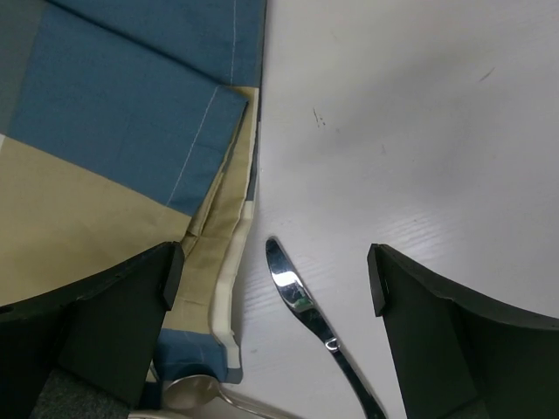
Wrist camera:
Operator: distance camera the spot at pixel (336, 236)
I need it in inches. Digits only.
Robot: 10.9
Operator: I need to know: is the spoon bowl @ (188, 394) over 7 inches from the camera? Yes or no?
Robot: Yes.
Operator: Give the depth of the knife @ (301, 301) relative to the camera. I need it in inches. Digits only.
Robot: 11.5
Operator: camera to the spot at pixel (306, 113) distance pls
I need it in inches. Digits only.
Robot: 9.9
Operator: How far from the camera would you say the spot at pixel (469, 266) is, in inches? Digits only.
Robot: 11.0
